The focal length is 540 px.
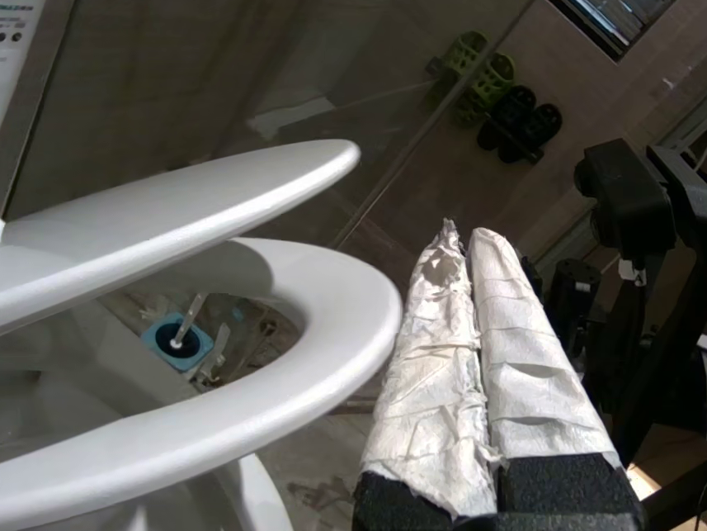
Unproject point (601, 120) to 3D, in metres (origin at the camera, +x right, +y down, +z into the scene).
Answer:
(0.702, -0.412, 1.458)

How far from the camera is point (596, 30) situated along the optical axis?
1408 millimetres

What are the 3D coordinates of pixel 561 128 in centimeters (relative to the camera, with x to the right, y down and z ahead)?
(60.0, -39.6, 150.3)

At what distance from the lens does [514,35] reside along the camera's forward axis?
4.813 ft

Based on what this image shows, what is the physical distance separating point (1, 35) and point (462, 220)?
136.0cm

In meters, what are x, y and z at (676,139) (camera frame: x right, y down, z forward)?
(0.644, -0.253, 1.008)

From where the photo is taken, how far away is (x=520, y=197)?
63.47 inches

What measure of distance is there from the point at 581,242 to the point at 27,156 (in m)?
1.07

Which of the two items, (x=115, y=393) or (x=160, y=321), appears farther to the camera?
(x=160, y=321)

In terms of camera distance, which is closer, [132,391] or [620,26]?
[132,391]

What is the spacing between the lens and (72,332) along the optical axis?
613mm

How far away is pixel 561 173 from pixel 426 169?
0.41 m

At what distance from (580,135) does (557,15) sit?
329 mm

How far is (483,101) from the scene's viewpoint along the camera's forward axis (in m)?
1.51

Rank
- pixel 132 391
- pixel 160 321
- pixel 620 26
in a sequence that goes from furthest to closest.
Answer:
pixel 620 26, pixel 160 321, pixel 132 391

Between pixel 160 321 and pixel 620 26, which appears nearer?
pixel 160 321

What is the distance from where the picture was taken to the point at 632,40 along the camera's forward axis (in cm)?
138.7

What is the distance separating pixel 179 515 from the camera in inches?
24.62

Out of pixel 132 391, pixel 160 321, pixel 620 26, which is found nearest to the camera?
pixel 132 391

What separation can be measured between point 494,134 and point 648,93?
1.401 ft

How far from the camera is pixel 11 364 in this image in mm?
583

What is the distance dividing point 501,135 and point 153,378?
1.23m

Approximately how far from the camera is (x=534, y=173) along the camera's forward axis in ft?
5.16
